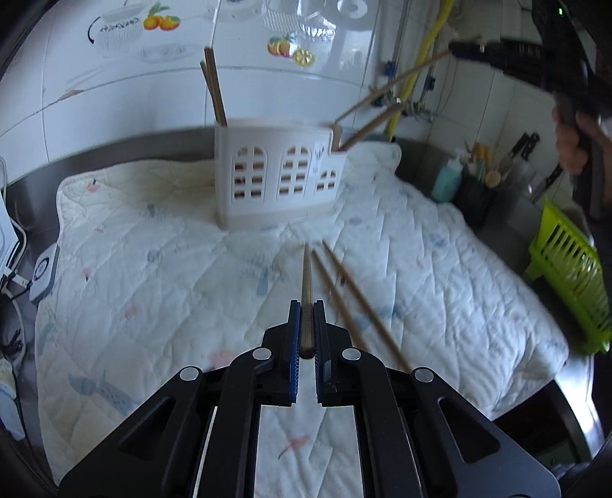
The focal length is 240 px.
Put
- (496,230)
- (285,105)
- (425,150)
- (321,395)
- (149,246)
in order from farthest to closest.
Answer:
1. (425,150)
2. (496,230)
3. (285,105)
4. (149,246)
5. (321,395)

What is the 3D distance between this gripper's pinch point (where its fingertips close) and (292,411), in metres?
0.098

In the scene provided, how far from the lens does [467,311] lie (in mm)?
260

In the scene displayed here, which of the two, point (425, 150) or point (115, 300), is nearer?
point (115, 300)

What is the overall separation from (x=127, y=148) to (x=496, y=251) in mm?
785

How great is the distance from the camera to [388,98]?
43.4 cm

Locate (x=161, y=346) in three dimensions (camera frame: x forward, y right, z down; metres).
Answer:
(0.168, -0.132, 0.089)

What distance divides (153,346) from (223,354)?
0.068 meters

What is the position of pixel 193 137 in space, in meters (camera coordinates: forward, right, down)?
(0.334, -0.195, -0.187)

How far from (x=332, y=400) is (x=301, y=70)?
48.6 cm

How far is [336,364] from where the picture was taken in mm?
72

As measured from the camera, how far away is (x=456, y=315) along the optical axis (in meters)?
0.253

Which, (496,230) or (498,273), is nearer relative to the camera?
(498,273)

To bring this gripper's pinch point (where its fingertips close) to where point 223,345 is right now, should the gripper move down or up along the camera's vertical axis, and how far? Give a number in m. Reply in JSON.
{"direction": "down", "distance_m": 0.051}

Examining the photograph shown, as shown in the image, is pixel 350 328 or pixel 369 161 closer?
pixel 350 328

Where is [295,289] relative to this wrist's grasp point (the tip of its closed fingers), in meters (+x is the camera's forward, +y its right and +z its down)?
(0.122, -0.013, 0.011)

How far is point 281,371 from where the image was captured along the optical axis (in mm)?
69

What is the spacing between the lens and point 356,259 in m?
0.309

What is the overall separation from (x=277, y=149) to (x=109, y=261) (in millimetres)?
260

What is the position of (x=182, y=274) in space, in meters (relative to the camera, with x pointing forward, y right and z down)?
(0.237, -0.141, 0.030)

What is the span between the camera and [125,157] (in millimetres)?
281

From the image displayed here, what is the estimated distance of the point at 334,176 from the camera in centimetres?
35.0

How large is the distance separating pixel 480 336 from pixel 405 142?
0.541 metres

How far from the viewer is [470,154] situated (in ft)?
1.682

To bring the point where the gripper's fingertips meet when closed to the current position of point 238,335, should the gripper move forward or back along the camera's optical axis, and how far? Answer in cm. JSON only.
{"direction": "forward", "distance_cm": 6.7}

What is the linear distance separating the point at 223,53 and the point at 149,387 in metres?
0.459

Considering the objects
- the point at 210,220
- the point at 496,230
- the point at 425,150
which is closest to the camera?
the point at 210,220
